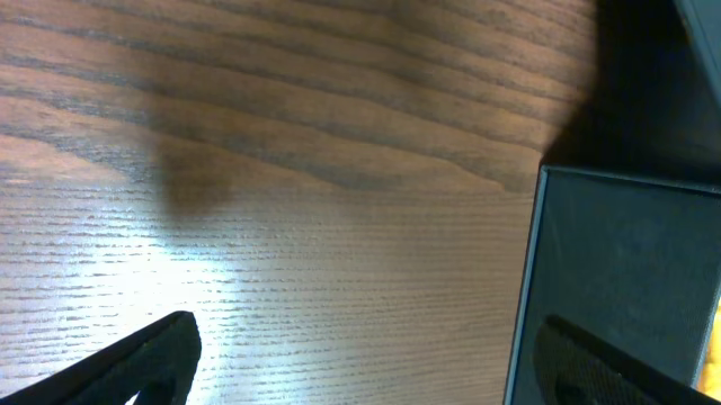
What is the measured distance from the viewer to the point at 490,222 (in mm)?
183

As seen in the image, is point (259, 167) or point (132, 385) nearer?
point (132, 385)

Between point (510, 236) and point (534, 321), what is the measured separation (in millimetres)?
48

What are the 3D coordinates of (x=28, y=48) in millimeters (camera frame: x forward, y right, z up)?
(113, -104, 48)

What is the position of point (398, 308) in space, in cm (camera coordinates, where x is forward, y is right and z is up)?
(17.7, 1.7, -5.1)

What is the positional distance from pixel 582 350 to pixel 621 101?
6.80 inches

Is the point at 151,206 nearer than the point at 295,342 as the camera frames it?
Yes

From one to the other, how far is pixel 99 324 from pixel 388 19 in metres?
0.162

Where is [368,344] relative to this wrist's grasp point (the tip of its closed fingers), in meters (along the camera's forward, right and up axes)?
(0.081, 0.004, -0.035)

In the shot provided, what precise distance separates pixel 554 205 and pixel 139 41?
0.189 metres

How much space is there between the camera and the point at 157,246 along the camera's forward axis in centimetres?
13.7

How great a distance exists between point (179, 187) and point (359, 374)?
0.119 m

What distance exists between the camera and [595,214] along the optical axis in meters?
0.161

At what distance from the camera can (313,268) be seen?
0.159m

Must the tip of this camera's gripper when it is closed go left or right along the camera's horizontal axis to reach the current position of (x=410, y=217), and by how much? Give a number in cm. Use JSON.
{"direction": "right", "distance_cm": 2.3}

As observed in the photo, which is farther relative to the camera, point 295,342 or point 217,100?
point 295,342

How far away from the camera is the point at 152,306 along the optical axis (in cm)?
14.1

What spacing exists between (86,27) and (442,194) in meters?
0.147

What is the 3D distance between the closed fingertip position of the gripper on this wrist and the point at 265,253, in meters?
0.069

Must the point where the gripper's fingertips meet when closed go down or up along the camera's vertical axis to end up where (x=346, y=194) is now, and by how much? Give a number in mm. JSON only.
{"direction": "up", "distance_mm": 37}

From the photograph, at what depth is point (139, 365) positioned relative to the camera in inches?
2.83

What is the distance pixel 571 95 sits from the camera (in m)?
0.182

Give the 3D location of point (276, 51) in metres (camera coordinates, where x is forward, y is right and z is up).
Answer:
(0.135, -0.032, 0.056)

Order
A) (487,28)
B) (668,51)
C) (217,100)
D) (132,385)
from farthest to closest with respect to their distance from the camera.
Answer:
1. (668,51)
2. (487,28)
3. (217,100)
4. (132,385)

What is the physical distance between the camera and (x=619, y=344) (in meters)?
0.150

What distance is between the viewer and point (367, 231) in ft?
0.534

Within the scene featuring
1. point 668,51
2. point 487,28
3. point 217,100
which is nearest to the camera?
point 217,100
